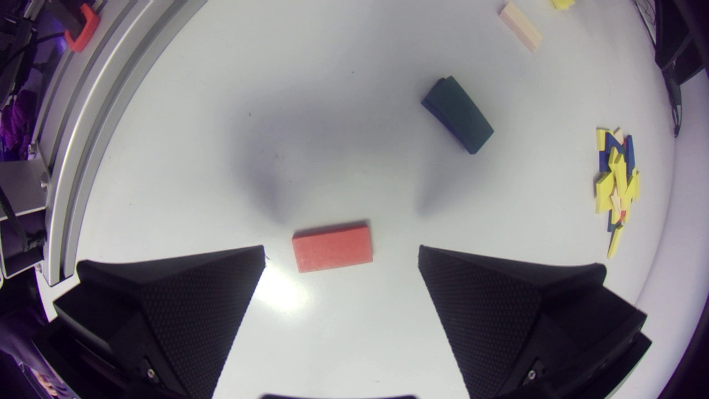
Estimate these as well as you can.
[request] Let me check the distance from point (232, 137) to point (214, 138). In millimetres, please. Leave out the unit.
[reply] 12
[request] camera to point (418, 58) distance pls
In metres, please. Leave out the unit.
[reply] 0.132
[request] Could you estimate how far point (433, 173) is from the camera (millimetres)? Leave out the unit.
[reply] 140
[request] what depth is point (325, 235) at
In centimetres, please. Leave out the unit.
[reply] 13.4
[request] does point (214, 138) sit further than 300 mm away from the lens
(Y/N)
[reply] N
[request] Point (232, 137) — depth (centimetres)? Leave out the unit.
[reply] 12.9
